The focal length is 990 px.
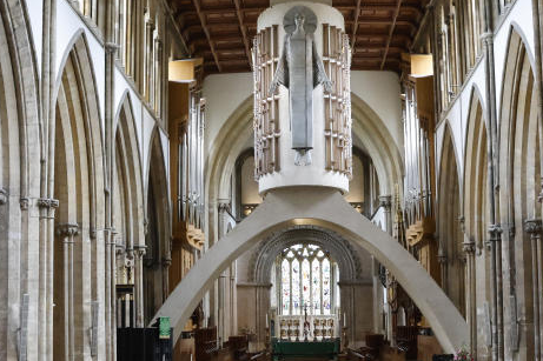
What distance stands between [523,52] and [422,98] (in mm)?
10794

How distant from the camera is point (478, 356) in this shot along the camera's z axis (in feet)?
77.8

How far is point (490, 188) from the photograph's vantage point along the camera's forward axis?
70.9ft

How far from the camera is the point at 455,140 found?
87.8 feet

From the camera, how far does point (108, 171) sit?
20.8m

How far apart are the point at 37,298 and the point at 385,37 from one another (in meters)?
21.1

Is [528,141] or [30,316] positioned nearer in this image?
[30,316]

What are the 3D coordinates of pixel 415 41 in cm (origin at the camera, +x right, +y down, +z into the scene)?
(495, -479, 3396)

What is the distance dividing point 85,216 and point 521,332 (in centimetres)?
897

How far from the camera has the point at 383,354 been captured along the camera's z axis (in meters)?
31.2

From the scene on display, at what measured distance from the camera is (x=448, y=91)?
27.9 m

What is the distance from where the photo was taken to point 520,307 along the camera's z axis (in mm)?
20015

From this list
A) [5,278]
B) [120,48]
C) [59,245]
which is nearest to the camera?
[5,278]

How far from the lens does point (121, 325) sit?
23.1m

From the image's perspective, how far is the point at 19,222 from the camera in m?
15.6

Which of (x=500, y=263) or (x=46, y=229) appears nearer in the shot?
(x=46, y=229)

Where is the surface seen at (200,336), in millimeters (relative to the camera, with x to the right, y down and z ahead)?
(-2226, 4930, 31445)

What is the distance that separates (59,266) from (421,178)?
1507 centimetres

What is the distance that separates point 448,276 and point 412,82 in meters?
7.28

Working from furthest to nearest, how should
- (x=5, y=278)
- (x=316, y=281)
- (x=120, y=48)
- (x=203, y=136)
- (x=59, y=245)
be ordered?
(x=316, y=281) > (x=203, y=136) > (x=120, y=48) > (x=59, y=245) > (x=5, y=278)

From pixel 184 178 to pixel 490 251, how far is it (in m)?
12.2

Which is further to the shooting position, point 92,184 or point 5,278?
point 92,184

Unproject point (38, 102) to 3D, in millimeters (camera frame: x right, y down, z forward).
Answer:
(-3793, -1266, 16107)
